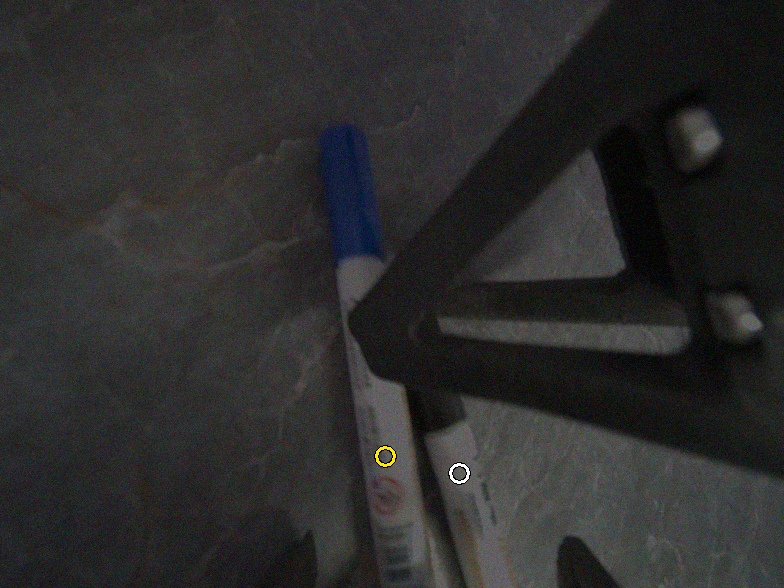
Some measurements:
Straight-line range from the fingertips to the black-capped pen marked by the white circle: one inch.
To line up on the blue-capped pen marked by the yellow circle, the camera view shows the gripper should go up.
